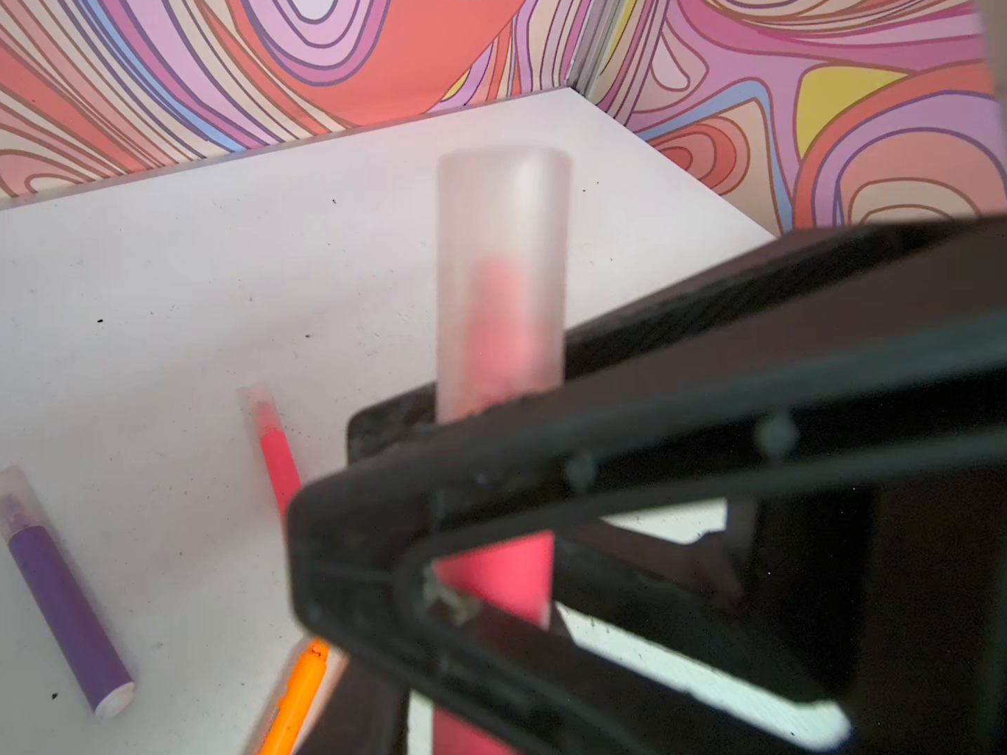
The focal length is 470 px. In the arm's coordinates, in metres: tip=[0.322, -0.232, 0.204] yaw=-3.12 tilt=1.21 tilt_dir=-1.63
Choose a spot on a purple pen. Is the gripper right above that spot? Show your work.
Purple pen: at (10, 500)
Where the gripper would land: (383, 714)
Offset right in the image ≈ -0.208 m
Offset up in the image ≈ 0.086 m
Image right, in the arm's axes = (cos(yaw), sin(yaw)) = (cos(-3.12), sin(-3.12)) = (-1.000, -0.022)
Image up, in the arm's axes = (-sin(yaw), cos(yaw)) = (0.022, -1.000)
Move = offset right × image right + offset up × image up = -0.208 × (-1.000, -0.022) + 0.086 × (0.022, -1.000) = (0.210, -0.081) m
Target = tip + move = (0.322, -0.232) + (0.210, -0.081) = (0.532, -0.313) m
Length of the move = √(0.210² + (-0.081)²) = 0.225 m
Lined up (within 0.02 m)? 0.225 ≥ 0.02, so no
